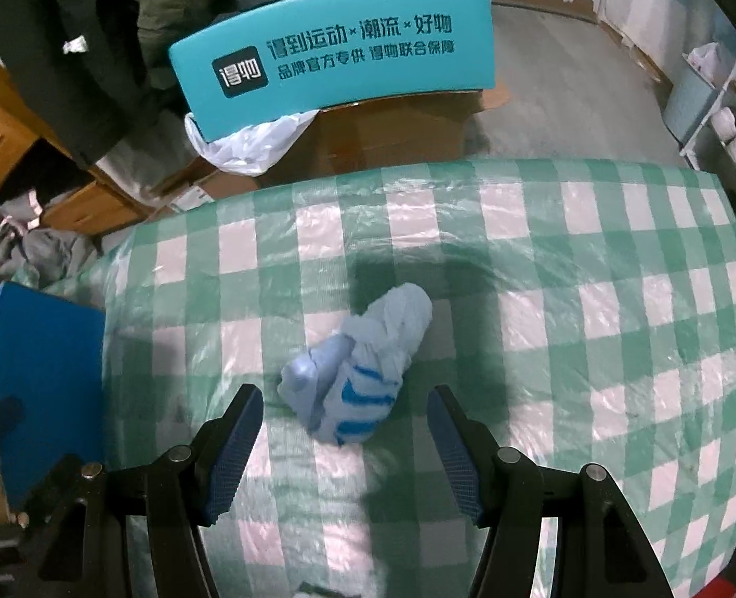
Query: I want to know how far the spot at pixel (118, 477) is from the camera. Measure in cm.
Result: approx. 5.7 cm
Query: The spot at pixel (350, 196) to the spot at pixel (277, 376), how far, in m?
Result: approx. 0.122 m
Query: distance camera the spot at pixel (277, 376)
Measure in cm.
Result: approx. 18.9 cm
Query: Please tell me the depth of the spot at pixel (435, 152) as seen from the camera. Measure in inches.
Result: approx. 17.0 in
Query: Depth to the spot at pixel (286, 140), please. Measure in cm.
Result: approx. 31.6 cm
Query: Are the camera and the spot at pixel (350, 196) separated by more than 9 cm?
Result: yes
